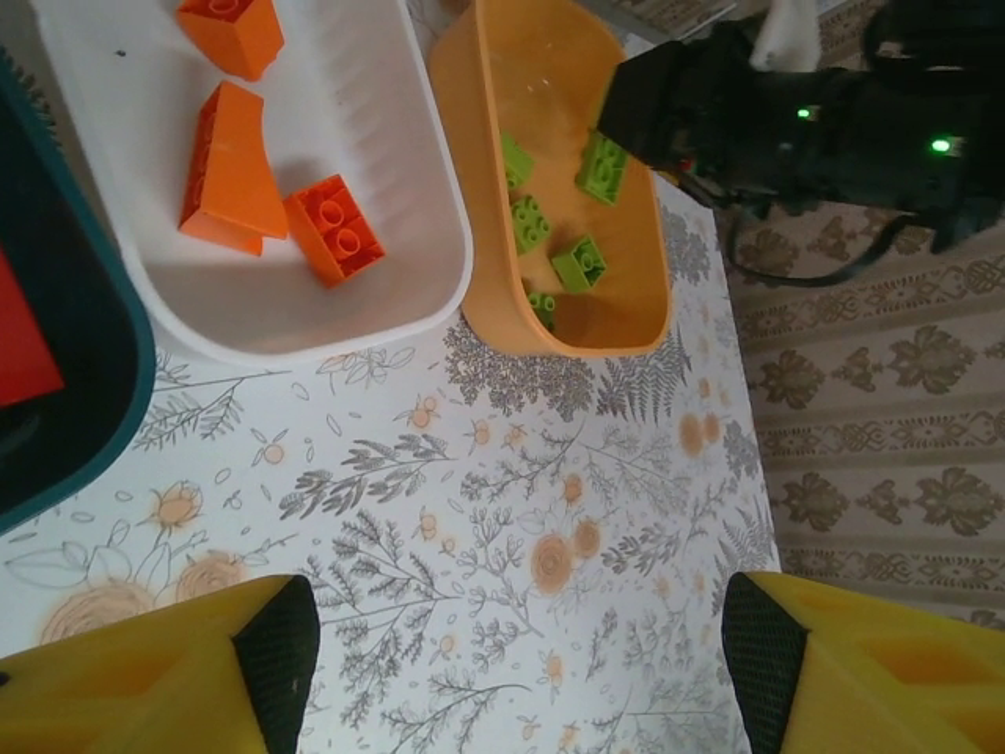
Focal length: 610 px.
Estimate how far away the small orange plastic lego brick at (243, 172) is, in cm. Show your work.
Real span: about 7.0 cm
Edge pixels: (230, 247), (257, 95)
Span in pixels = sqrt((257 - 230)^2 + (247 - 95)^2) = 154 px
Distance from the camera = focal length * real span / span in pixels = 610 * 7.0 / 154 = 27.7 cm
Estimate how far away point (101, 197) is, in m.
0.202
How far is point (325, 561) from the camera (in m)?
0.305
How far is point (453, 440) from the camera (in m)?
0.372
